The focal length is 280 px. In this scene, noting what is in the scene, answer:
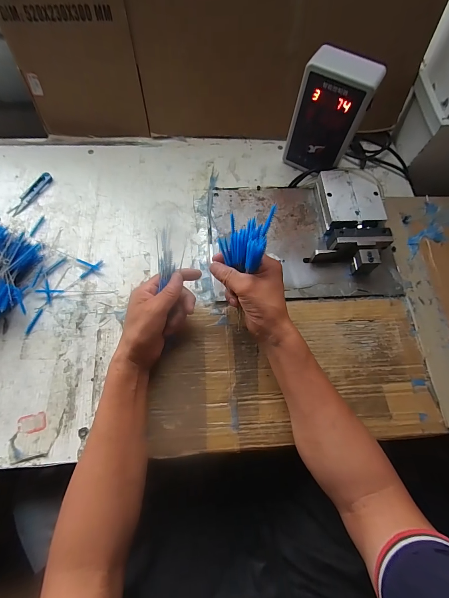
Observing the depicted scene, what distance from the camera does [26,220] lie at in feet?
1.678

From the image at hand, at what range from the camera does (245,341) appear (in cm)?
43.4

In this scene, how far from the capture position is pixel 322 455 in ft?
1.088

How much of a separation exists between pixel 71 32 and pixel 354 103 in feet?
1.626

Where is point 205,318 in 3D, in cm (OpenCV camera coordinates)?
(-3.0, 3.1, 44.4)

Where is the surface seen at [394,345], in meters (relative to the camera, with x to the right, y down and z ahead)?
(0.267, 0.073, 0.439)

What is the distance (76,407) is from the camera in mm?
395

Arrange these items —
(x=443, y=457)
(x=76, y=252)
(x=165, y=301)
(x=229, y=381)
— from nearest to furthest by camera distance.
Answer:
(x=165, y=301) → (x=229, y=381) → (x=76, y=252) → (x=443, y=457)

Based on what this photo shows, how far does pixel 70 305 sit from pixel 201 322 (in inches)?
8.41

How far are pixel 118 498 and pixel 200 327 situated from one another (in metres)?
0.233

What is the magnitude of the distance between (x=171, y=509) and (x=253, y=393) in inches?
10.18

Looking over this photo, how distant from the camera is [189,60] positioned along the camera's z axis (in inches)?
20.83

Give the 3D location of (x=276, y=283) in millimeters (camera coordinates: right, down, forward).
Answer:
(67, -20, 357)

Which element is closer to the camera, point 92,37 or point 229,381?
point 229,381

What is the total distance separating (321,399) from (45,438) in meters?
0.369

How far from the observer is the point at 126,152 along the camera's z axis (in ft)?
1.925

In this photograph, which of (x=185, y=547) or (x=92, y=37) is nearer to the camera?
(x=185, y=547)

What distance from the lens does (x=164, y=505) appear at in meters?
0.469

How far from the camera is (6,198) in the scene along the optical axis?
20.85 inches

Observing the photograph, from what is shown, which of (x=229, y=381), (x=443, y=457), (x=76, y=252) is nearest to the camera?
(x=229, y=381)

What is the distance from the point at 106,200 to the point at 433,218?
62.3cm

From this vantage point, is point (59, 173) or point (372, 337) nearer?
point (372, 337)

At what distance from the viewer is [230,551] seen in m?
0.425
